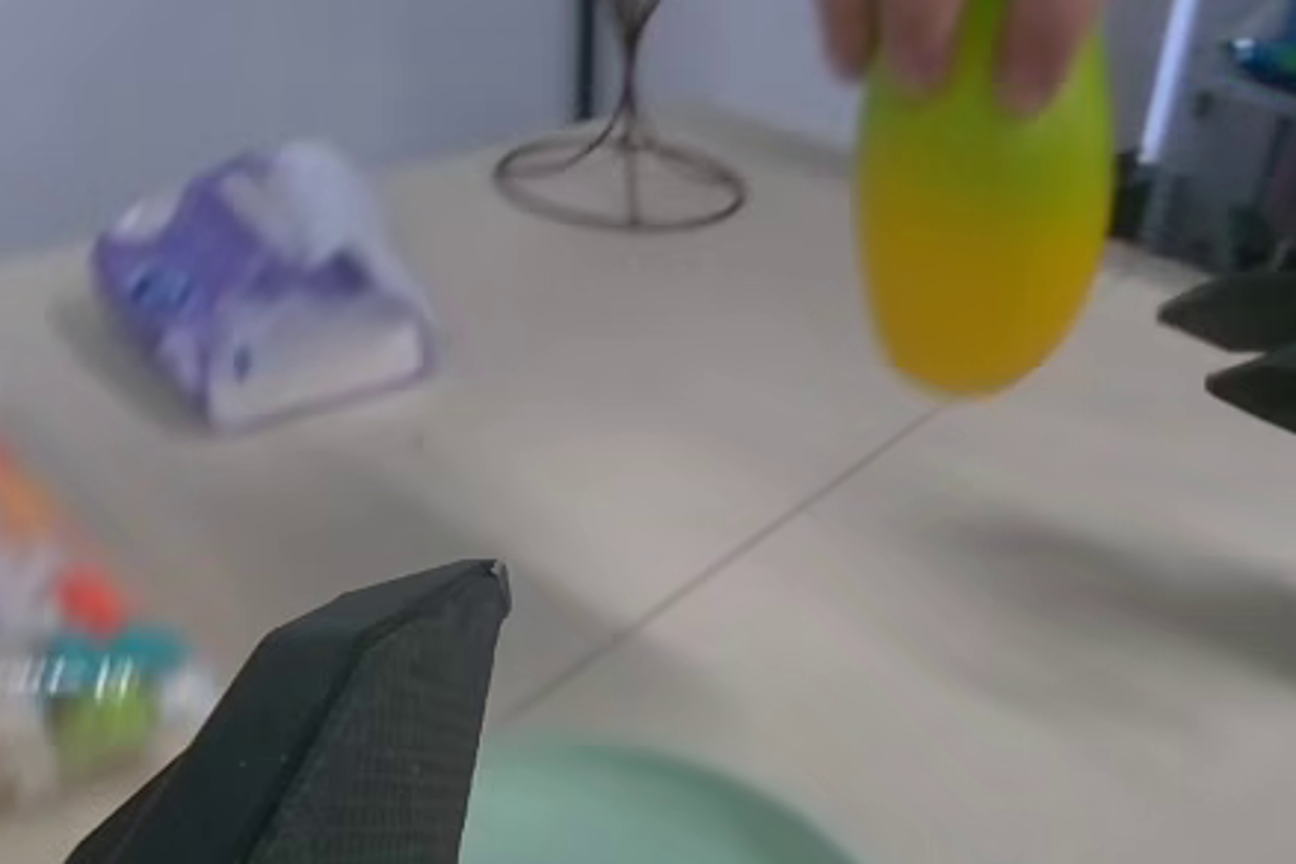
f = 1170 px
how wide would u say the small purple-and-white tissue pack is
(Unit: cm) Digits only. 10.3
